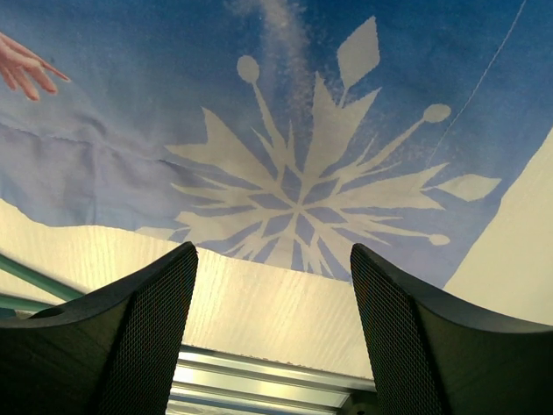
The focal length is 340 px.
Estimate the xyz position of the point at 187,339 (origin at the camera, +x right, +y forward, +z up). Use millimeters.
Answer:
(-61, 238, -91)

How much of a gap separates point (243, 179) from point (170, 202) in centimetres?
4.0

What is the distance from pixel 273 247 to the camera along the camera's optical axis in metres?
0.189

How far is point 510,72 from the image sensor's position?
0.134 m

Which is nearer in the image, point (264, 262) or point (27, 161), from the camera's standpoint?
point (27, 161)

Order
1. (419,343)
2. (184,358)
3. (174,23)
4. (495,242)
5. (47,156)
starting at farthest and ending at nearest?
1. (184,358)
2. (495,242)
3. (47,156)
4. (174,23)
5. (419,343)

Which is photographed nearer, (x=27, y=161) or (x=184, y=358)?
(x=27, y=161)

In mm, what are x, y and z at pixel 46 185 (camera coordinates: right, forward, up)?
(-111, 165, 11)

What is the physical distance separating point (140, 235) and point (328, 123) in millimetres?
116

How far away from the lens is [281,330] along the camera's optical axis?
0.757 ft

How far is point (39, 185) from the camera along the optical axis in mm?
165

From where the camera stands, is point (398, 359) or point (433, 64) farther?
point (433, 64)

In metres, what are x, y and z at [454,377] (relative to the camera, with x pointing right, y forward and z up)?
(0.033, 0.062, -0.031)

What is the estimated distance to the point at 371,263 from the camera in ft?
0.389

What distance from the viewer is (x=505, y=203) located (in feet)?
0.562

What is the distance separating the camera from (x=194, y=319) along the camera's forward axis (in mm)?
226

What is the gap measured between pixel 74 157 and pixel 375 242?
155mm

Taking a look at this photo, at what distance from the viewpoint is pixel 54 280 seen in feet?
0.683

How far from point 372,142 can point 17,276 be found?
21.7 cm

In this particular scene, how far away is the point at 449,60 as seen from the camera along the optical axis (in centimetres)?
13.1

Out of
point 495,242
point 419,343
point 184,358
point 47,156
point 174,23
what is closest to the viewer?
point 419,343

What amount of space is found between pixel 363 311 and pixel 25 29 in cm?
16.2

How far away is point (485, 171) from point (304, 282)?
11.1 cm
